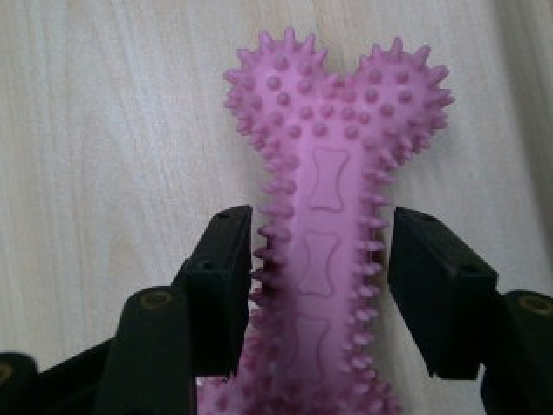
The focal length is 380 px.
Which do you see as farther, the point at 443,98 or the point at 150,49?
the point at 150,49

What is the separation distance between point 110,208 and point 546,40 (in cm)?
14.9

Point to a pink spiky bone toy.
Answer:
(325, 173)

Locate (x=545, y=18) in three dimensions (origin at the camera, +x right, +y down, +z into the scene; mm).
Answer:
(84, -59, 116)

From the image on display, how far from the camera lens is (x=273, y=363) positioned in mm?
79

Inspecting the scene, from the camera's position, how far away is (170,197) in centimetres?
12.5

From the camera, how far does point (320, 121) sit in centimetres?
8.2

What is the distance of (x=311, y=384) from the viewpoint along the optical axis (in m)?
0.078

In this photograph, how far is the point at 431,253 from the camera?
2.92 inches

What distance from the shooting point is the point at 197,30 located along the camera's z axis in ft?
0.411

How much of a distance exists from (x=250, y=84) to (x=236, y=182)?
1.73 inches

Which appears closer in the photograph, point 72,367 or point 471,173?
point 72,367

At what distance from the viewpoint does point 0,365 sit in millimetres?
55

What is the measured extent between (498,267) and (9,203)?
6.33 inches

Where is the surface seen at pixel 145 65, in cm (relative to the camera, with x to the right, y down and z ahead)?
(-4.3, -4.7, 12.6)

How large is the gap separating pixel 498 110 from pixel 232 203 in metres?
0.088

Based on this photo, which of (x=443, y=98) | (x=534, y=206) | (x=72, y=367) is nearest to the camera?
(x=72, y=367)

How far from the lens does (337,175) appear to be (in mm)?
80
